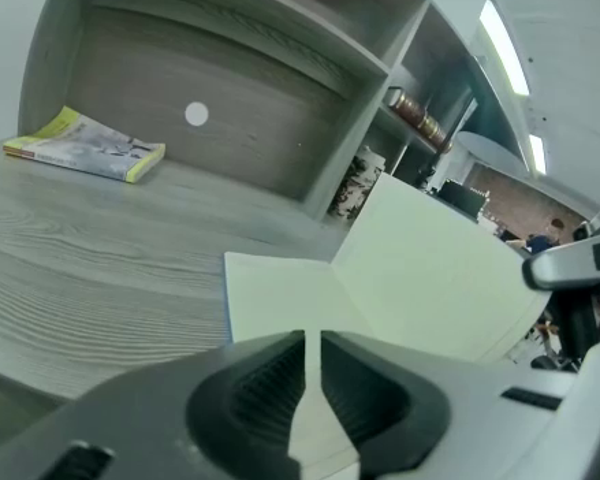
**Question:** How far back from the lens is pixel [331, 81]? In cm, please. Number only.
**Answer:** 38.4

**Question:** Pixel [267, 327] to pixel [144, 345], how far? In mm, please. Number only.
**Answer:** 92

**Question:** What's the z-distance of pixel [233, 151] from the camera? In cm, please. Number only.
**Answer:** 43.7

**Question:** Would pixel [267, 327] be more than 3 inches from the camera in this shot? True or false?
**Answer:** True.

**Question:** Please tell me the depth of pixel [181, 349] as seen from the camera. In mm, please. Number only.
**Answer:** 120

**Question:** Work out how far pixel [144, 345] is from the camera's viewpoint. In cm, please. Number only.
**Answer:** 11.0

